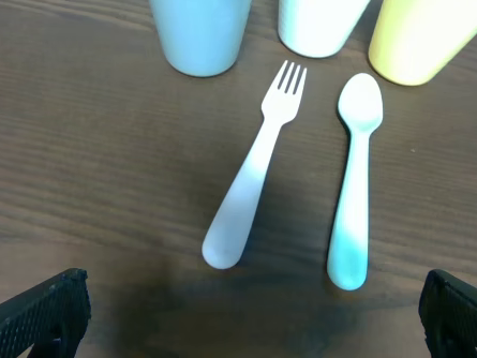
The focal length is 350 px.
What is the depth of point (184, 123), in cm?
23.8
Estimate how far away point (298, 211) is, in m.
0.213
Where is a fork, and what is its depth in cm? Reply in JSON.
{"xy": [224, 241], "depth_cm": 19.4}
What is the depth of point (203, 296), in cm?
18.1
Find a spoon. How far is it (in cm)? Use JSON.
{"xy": [360, 105], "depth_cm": 25.3}
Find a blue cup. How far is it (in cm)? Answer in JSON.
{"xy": [200, 0], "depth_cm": 19.7}
